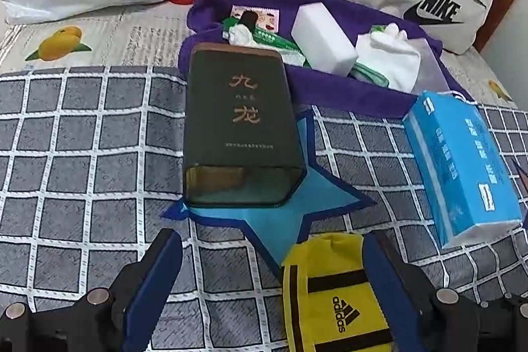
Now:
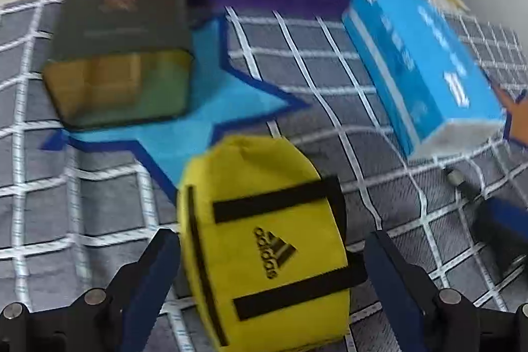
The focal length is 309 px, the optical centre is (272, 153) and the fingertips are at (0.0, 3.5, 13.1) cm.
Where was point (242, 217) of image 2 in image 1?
[326, 289]
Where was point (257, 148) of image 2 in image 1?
[341, 242]
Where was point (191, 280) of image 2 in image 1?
[288, 330]
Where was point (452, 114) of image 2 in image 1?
[480, 218]
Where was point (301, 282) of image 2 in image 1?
[360, 335]
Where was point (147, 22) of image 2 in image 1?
[272, 141]
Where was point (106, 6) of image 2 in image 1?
[236, 117]
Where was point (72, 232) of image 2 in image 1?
[196, 289]
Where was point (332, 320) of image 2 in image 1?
out of view
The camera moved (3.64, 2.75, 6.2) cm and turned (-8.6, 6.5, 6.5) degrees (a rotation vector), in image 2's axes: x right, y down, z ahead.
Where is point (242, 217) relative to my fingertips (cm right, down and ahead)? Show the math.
Match in image 1: (326, 289)
Lens distortion: too large to triangulate
Depth ≈ 14.4 cm
Right of the camera = (x - centre x) × depth / focal length = (242 - 272) × 14.4 / 309 = -1.4 cm
Down from the camera = (y - centre y) × depth / focal length = (217 - 153) × 14.4 / 309 = 3.0 cm
Offset = (right, down, depth) - fingertips = (-1.4, 3.0, 14.4) - (0.0, 3.5, 13.1) = (-1.4, -0.5, 1.3) cm
Between the fingers? maybe
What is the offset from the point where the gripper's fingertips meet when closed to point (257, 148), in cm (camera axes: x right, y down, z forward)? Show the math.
Match in image 1: (341, 242)
Lens distortion: too large to triangulate
Depth ≈ 15.2 cm
Right of the camera = (x - centre x) × depth / focal length = (257 - 272) × 15.2 / 309 = -0.7 cm
Down from the camera = (y - centre y) × depth / focal length = (148 - 153) × 15.2 / 309 = -0.2 cm
Offset = (right, down, depth) - fingertips = (-0.7, -0.2, 15.2) - (0.0, 3.5, 13.1) = (-0.7, -3.7, 2.1) cm
Between the fingers? no
